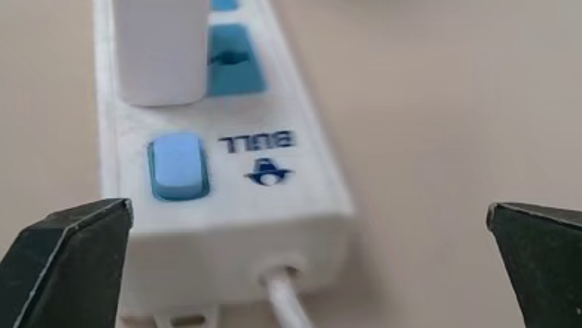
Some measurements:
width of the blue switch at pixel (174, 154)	13 mm
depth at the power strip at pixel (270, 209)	138 mm
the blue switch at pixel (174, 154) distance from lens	142 mm
